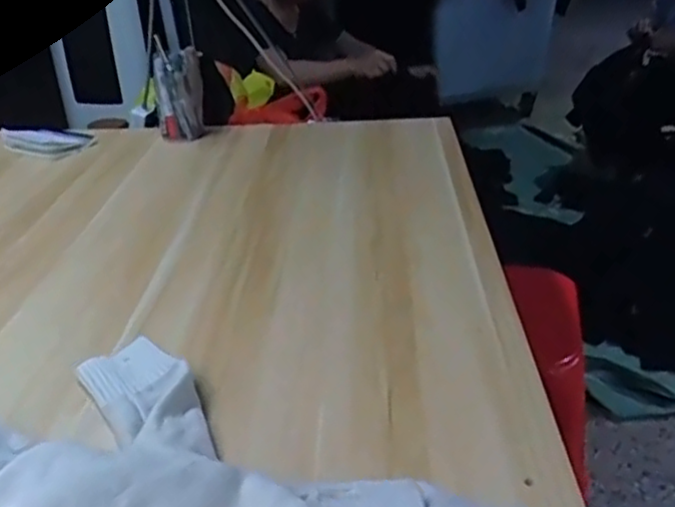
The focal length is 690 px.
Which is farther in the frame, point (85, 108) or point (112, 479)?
point (85, 108)

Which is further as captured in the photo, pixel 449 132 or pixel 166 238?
pixel 449 132

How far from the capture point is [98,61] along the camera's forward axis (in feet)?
7.34

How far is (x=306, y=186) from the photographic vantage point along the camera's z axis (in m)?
1.05

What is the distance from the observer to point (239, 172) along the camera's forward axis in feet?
3.63

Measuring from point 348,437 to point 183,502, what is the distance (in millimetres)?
189

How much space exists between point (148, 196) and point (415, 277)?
47.3 cm

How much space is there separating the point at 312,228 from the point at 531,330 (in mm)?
449

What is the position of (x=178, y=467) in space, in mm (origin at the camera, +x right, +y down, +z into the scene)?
(-101, 136, 436)

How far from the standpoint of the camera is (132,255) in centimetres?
87.4

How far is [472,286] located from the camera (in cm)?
74.6

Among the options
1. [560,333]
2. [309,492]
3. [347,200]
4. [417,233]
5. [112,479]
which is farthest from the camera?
[560,333]

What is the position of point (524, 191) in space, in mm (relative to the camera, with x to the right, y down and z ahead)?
(725, -239, 2662)

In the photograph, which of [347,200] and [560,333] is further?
[560,333]

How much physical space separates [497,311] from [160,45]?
31.82 inches

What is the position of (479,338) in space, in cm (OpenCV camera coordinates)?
(13.9, 8.3, 67.2)

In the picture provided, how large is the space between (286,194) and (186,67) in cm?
33.8

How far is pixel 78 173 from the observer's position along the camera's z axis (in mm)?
1147

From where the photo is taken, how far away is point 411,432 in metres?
0.57

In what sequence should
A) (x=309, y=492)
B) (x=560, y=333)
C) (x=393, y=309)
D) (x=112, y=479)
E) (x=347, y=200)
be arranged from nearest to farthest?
(x=112, y=479)
(x=309, y=492)
(x=393, y=309)
(x=347, y=200)
(x=560, y=333)

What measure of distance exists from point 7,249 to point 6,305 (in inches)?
7.18

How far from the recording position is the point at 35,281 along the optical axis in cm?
83.6

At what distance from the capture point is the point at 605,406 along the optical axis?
159.2 cm
